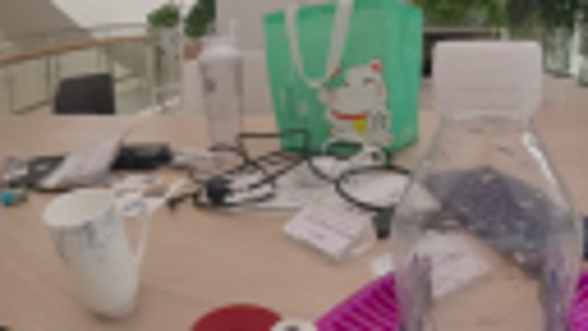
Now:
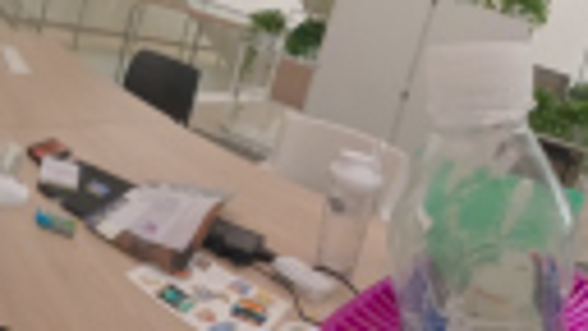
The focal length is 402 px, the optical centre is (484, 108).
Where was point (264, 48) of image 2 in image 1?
[167, 42]
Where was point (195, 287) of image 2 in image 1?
[115, 190]
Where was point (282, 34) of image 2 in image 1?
[180, 23]
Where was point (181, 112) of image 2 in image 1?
[104, 110]
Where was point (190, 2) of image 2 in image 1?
[94, 34]
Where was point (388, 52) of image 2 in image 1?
[276, 0]
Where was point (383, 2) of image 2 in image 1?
out of view
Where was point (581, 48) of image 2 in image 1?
out of view
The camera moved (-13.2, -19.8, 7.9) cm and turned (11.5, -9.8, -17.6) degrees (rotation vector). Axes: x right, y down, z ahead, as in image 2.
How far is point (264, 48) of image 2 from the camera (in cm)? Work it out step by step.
In image 1: (167, 42)
Lens distortion: too large to triangulate
Estimated depth ≈ 305.5 cm
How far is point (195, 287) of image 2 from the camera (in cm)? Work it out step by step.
In image 1: (115, 190)
Lens distortion: too large to triangulate
Estimated depth ≈ 39.3 cm
